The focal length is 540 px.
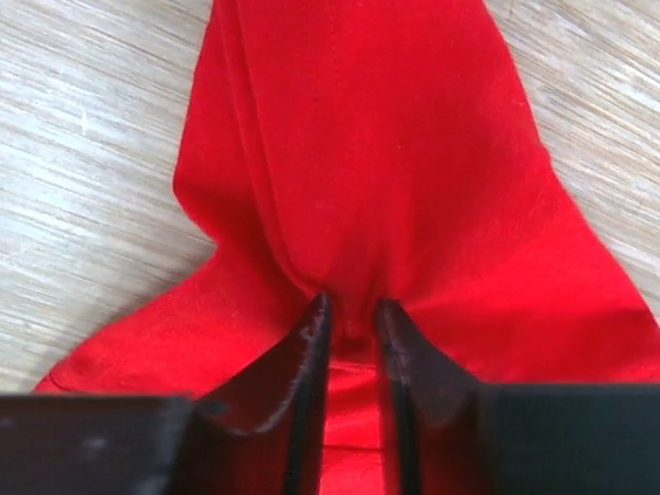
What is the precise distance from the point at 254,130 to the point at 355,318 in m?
0.058

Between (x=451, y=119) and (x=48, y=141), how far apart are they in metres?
0.098

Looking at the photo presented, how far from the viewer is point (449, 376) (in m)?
0.089

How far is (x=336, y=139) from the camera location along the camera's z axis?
0.133 metres

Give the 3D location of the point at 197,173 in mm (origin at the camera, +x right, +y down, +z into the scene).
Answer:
(-32, -18, 135)

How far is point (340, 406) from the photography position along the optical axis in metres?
0.163

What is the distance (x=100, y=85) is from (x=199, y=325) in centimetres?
6.5

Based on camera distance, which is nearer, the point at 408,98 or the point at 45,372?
the point at 408,98

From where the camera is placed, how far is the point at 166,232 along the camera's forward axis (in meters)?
0.144

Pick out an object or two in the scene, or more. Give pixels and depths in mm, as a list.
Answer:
- cloth [353, 132]: 133 mm

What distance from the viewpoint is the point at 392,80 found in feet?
0.423

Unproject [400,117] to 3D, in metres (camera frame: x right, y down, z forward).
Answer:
(0.018, -0.032, 0.133)

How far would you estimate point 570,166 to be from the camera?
142 mm

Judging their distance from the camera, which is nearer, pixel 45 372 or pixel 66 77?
pixel 66 77

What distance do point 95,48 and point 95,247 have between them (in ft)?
0.163

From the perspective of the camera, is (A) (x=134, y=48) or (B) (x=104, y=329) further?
(B) (x=104, y=329)

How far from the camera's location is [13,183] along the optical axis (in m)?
0.137

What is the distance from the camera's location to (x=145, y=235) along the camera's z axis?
144 mm
